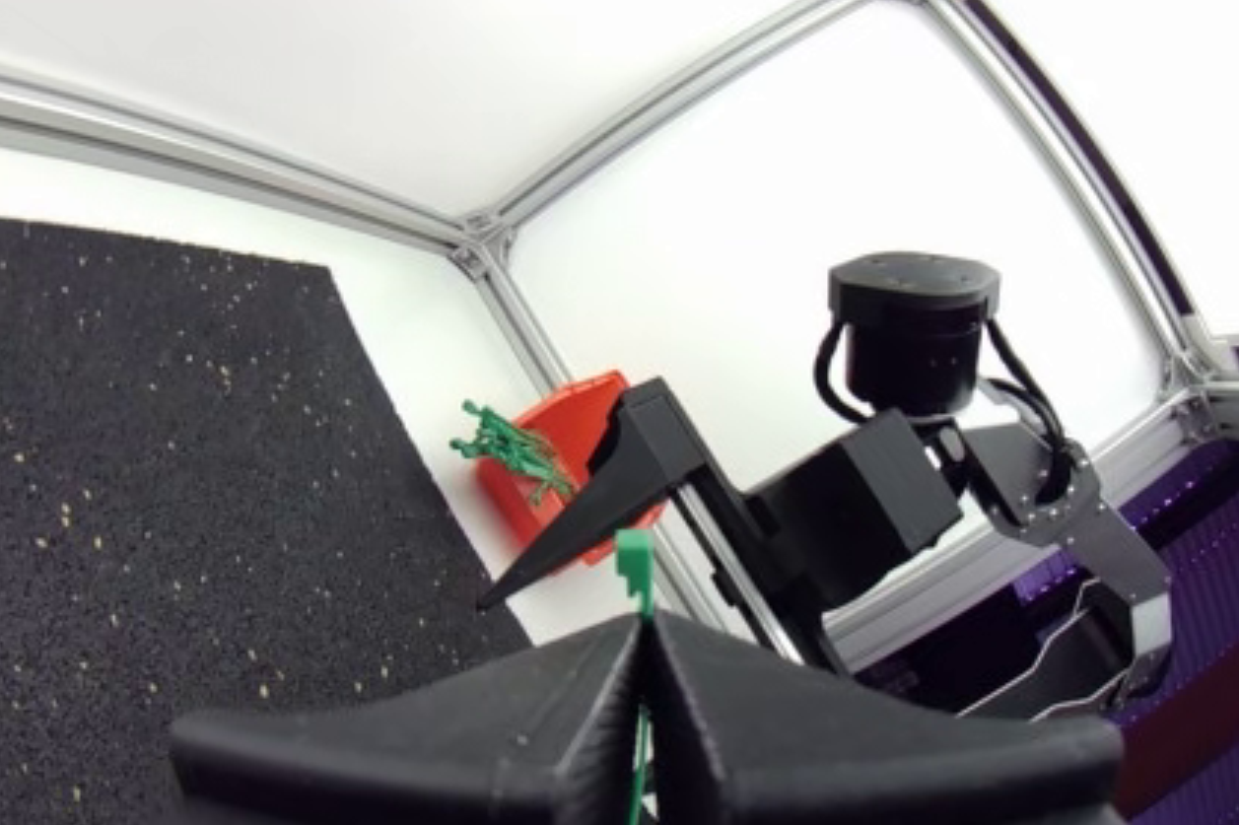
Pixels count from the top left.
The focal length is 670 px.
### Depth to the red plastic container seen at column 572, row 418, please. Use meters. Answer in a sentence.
The red plastic container seen at column 572, row 418 is at a depth of 0.757 metres.

